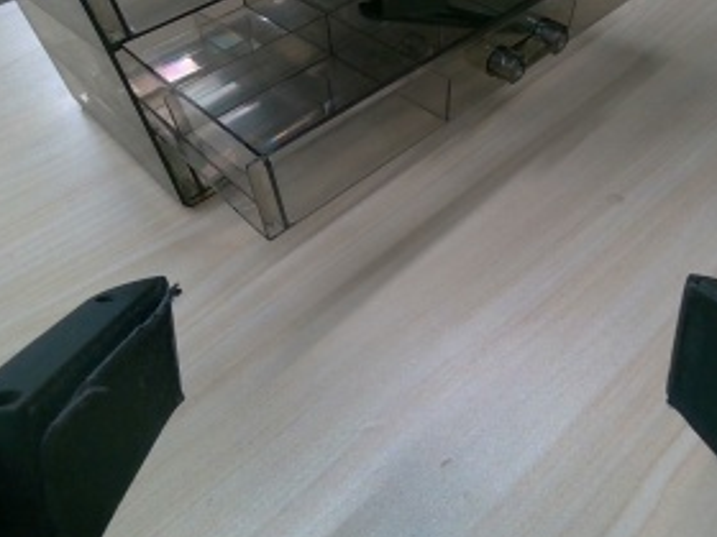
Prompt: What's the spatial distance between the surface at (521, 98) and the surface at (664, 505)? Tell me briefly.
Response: Around 18.2 cm.

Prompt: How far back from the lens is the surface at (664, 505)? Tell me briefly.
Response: 13.8 cm, roughly.

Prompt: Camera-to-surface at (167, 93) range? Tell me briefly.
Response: 17.9 cm.

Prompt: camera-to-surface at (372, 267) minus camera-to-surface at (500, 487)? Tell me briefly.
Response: That's about 5.5 cm.

